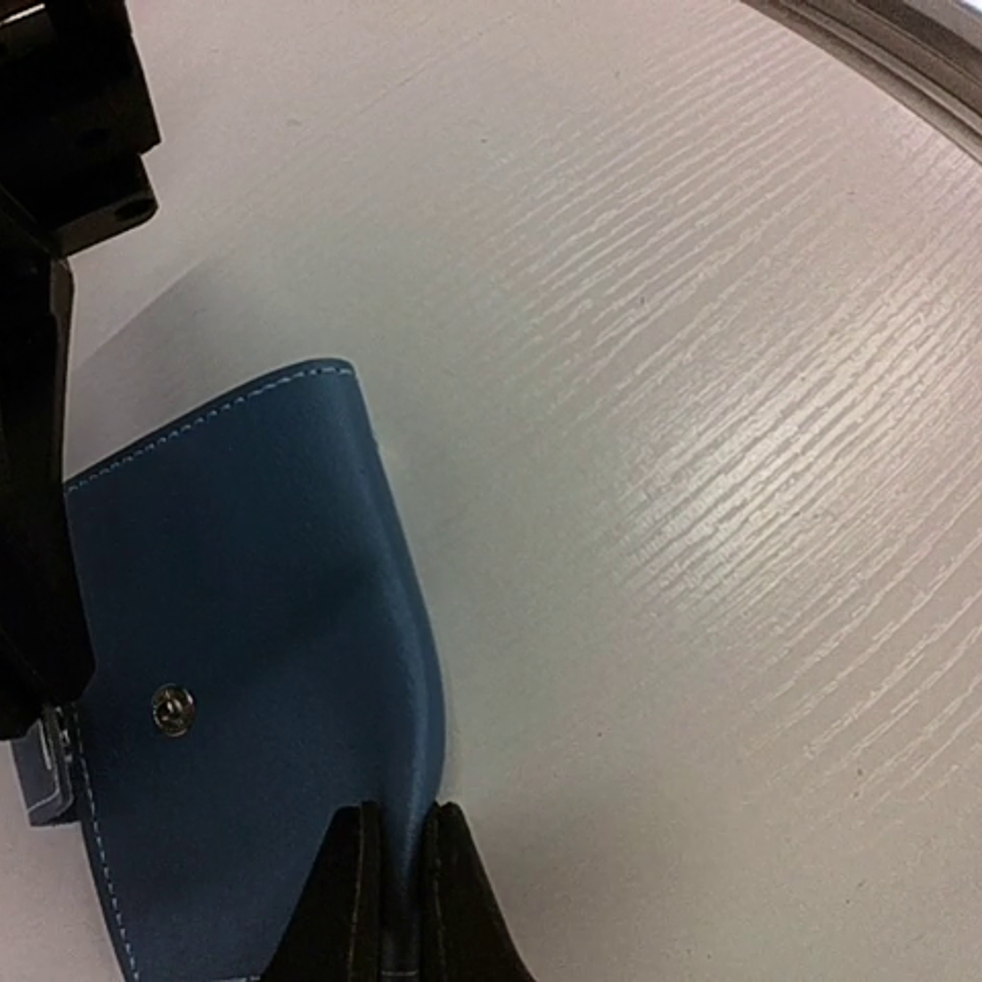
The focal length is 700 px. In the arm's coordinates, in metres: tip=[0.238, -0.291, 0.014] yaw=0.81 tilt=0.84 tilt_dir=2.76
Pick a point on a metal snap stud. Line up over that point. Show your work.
Metal snap stud: at (172, 704)
Spot straight below the gripper: (424, 825)
Gap right in the image ≈ -0.042 m
Gap up in the image ≈ 0.019 m
Image right, in the arm's axes = (cos(yaw), sin(yaw)) = (cos(0.81), sin(0.81)) = (0.689, 0.724)
Image up, in the arm's axes = (-sin(yaw), cos(yaw)) = (-0.724, 0.689)
Move = gap right × image right + gap up × image up = -0.042 × (0.689, 0.724) + 0.019 × (-0.724, 0.689) = (-0.043, -0.017) m
Target = tip + move = (0.238, -0.291) + (-0.043, -0.017) = (0.195, -0.308) m
Distance to move = √((-0.043)² + (-0.017)²) = 0.046 m
Lined up before the move (within 0.02 m)? 0.046 ≥ 0.02, so no
